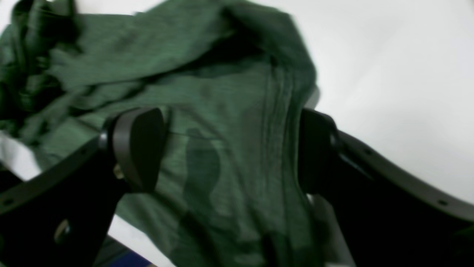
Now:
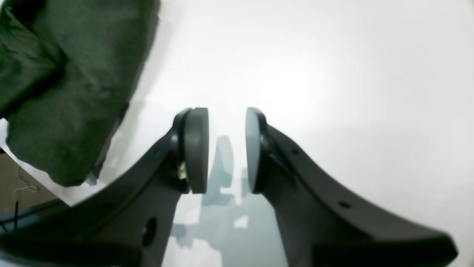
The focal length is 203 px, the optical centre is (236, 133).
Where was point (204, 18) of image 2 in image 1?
out of view
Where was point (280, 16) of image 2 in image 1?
out of view
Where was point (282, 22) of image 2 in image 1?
out of view
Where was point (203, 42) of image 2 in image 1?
out of view
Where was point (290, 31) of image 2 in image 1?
out of view
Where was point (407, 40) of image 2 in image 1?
out of view
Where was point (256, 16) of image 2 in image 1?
out of view
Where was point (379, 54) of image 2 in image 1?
out of view
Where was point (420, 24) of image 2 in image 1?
out of view
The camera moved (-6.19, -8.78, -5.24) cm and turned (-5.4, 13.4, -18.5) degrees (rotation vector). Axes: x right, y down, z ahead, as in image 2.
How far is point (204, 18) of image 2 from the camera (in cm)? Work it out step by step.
Same point in image 1: out of view, so can't triangulate
Depth ~ 18.8 cm
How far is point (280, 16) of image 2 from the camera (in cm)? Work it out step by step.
Same point in image 1: out of view, so can't triangulate
Depth ~ 17.2 cm
